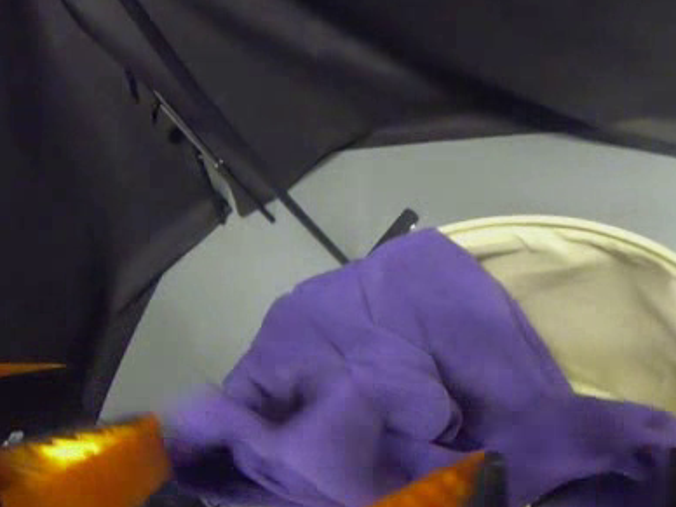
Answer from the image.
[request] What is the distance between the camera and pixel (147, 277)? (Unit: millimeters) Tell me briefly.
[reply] Pixel (147, 277) lies at roughly 1343 mm from the camera.
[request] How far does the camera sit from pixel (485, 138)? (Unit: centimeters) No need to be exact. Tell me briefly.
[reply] Pixel (485, 138) has a depth from the camera of 98 cm.
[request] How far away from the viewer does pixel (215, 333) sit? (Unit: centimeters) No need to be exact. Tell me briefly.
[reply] Pixel (215, 333) sits 119 cm from the camera.
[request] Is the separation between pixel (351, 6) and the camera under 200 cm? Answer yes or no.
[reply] Yes.
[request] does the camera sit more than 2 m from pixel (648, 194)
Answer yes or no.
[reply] No.
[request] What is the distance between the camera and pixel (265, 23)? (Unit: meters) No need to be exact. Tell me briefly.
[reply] Looking through the camera, pixel (265, 23) is about 0.83 m away.
